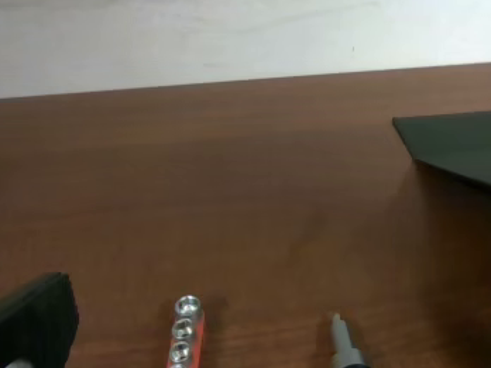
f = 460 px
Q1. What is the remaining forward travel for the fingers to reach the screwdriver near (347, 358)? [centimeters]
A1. 9.4 cm

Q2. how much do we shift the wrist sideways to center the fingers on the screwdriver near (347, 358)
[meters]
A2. 0.029 m to the right

